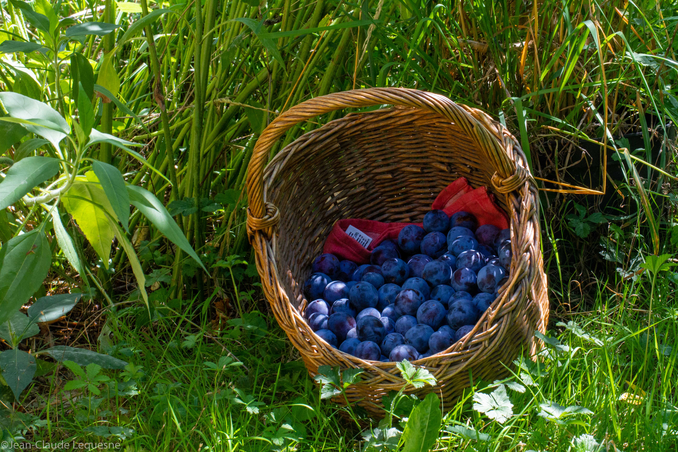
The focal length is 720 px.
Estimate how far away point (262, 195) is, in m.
0.900
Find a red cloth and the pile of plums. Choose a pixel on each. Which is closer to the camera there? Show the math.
Red cloth: pixel (390, 230), depth ≈ 111.4 cm
Pile of plums: pixel (409, 289), depth ≈ 95.3 cm
Compare the depths: 95.3 < 111.4
Answer: pile of plums
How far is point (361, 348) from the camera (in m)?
0.874
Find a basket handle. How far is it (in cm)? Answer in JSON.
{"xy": [367, 98], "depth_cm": 86.0}
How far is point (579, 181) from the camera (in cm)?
103.4
